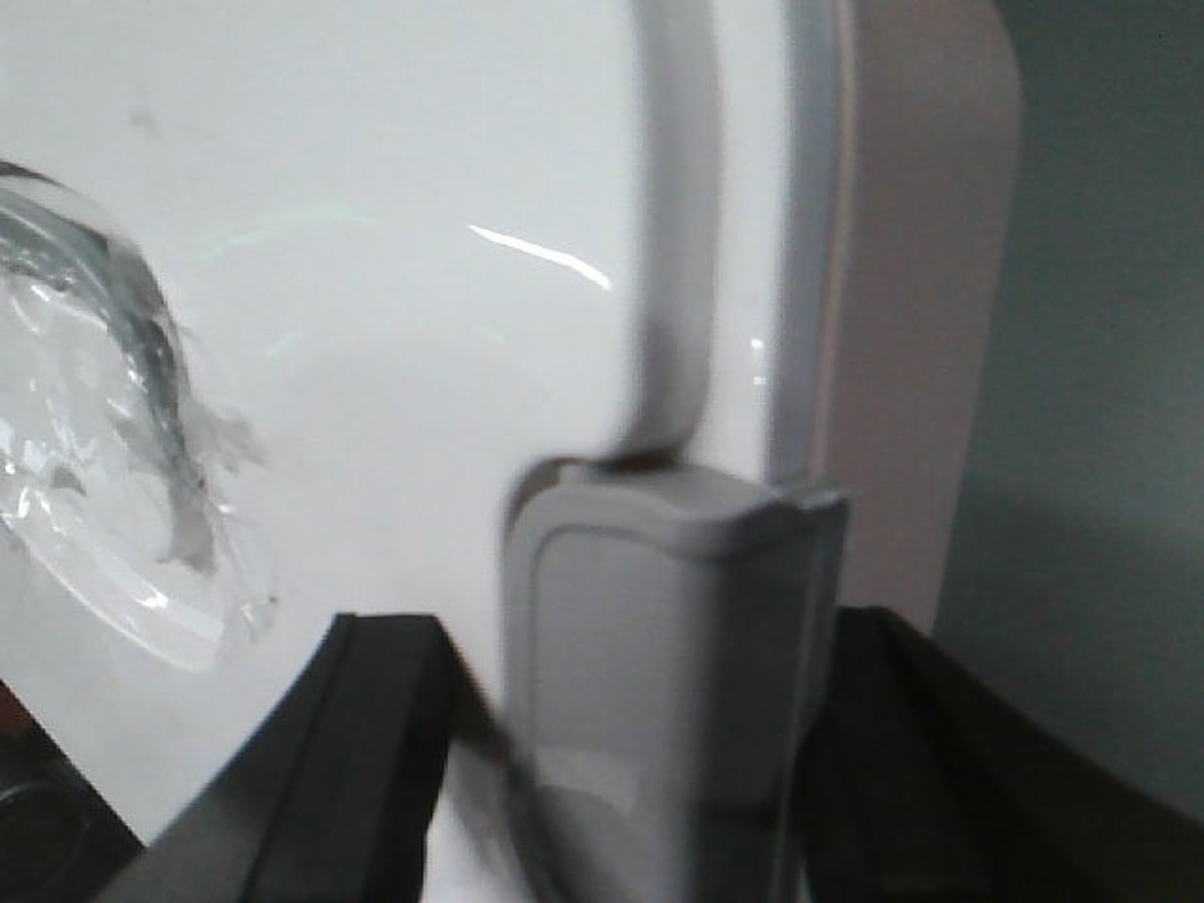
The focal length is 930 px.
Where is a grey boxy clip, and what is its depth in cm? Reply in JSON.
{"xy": [670, 593], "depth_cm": 8.0}
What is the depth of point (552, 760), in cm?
9.7
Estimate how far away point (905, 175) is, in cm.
8.4
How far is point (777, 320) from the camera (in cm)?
8.2
